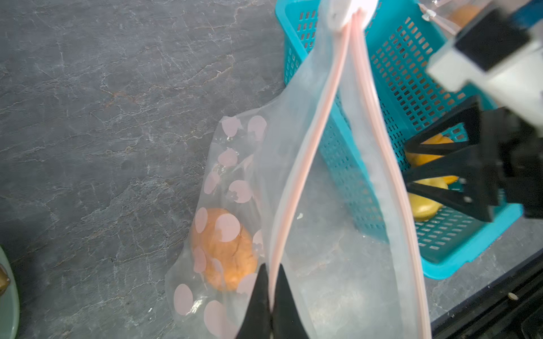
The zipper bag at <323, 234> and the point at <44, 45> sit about 0.468m from each other.
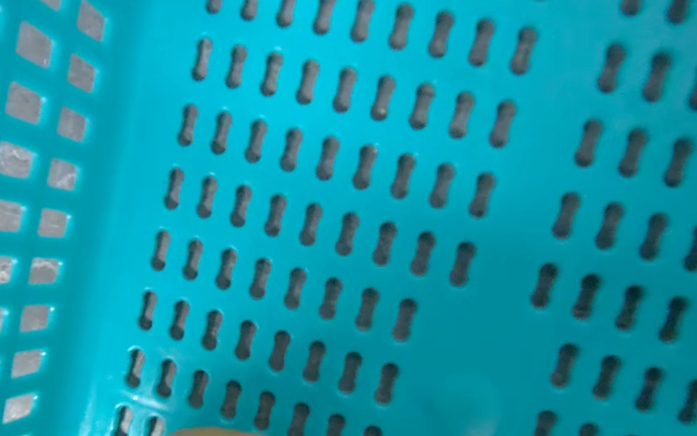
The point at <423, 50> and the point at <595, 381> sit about 0.080m from each other.
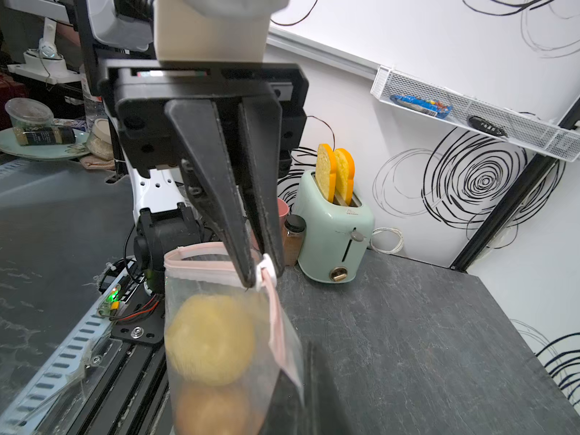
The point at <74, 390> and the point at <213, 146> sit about 0.370m from each other.
